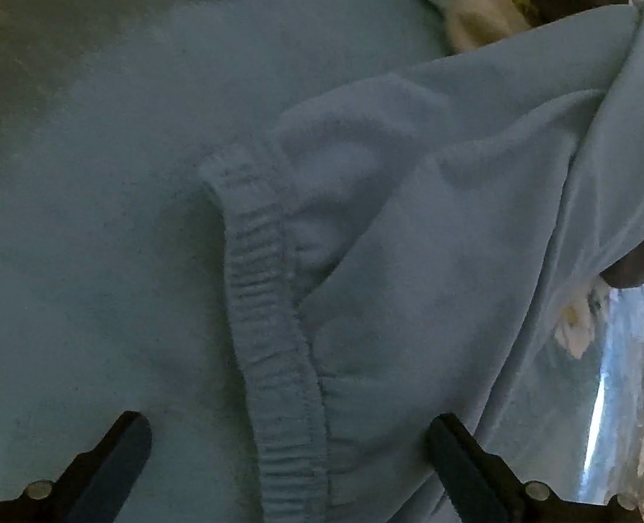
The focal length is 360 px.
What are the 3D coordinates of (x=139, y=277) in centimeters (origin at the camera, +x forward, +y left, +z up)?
(11.2, 6.2, -0.4)

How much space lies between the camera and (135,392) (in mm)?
102

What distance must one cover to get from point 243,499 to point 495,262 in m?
0.140

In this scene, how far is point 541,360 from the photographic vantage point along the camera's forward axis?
199 millimetres

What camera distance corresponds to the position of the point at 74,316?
9.9 centimetres

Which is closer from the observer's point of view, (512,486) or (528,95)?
(512,486)

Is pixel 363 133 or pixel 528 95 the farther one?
pixel 528 95

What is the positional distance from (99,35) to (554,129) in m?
0.239

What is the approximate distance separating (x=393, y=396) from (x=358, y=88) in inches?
5.27

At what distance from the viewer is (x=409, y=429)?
118 mm

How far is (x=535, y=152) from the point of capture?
161 mm

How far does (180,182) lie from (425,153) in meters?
0.104

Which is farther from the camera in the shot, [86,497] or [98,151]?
[98,151]

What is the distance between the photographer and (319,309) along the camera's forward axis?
12.5cm

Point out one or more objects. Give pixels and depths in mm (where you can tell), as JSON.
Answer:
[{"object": "cream garment", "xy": [480, 11]}, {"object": "blue floral sheet", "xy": [17, 222], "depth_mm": 96}]

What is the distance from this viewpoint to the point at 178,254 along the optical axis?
0.120 m

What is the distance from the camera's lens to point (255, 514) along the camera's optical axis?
0.355 feet

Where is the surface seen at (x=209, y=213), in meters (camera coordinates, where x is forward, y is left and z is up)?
(0.128, 0.041, 0.018)
